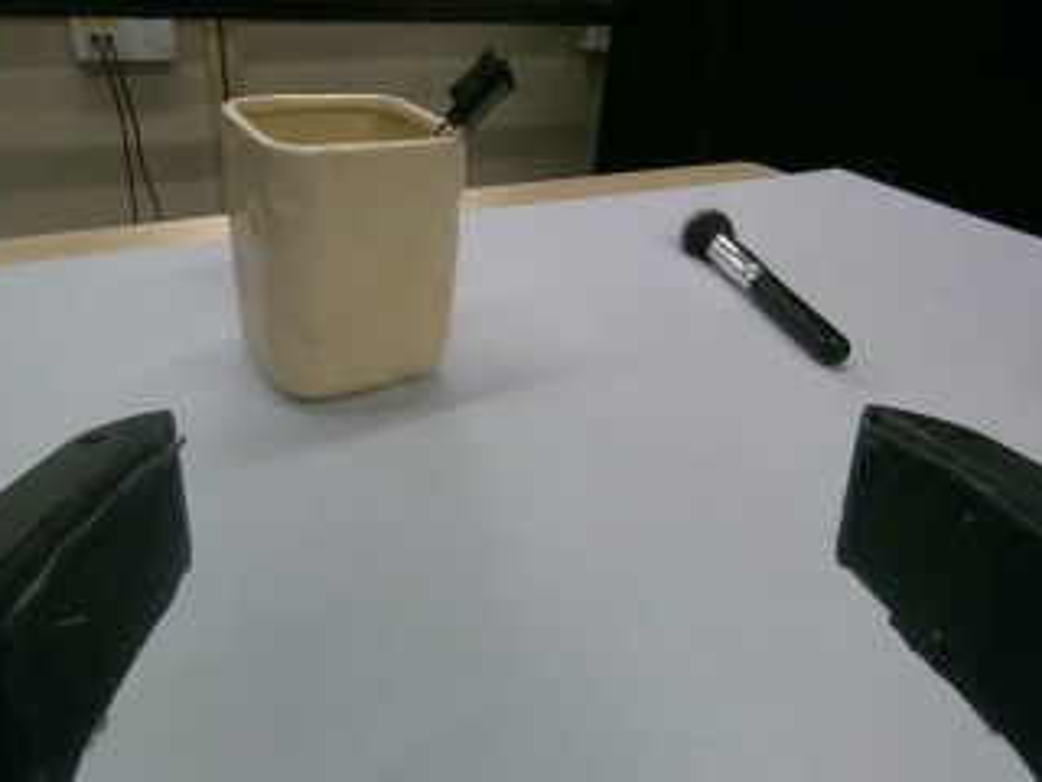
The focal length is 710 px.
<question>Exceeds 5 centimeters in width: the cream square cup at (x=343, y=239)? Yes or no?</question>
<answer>yes</answer>
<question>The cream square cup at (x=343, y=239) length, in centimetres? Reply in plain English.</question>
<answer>Measured end to end, the cream square cup at (x=343, y=239) is approximately 13.2 centimeters.</answer>
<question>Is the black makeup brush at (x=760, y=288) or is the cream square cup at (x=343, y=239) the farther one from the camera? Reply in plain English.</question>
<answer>Between the black makeup brush at (x=760, y=288) and the cream square cup at (x=343, y=239), the more distant from the lens is the black makeup brush.</answer>
